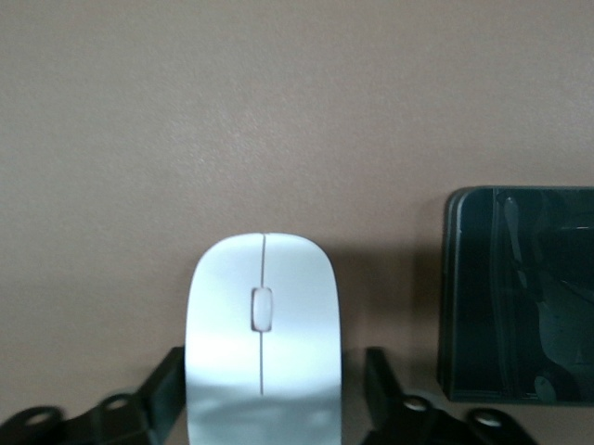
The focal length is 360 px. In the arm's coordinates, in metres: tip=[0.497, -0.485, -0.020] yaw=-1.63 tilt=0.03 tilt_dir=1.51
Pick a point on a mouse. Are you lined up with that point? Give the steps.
Mouse: at (262, 334)
Where the gripper would land: (277, 362)
Error right in the image ≈ -0.002 m
Error up in the image ≈ 0.025 m
Image right, in the arm's axes = (cos(yaw), sin(yaw)) = (cos(-1.63), sin(-1.63)) = (-0.059, -0.998)
Image up, in the arm's axes = (-sin(yaw), cos(yaw)) = (0.998, -0.059)
Move = error right * image right + error up * image up = -0.002 * (-0.059, -0.998) + 0.025 * (0.998, -0.059) = (0.025, 0.001) m
New position = tip + move = (0.497, -0.485) + (0.025, 0.001) = (0.522, -0.484) m
Length of the move = sqrt(0.025^2 + 0.001^2) = 0.025 m
Lined up (within 0.02 m)? 0.025 >= 0.02, so no
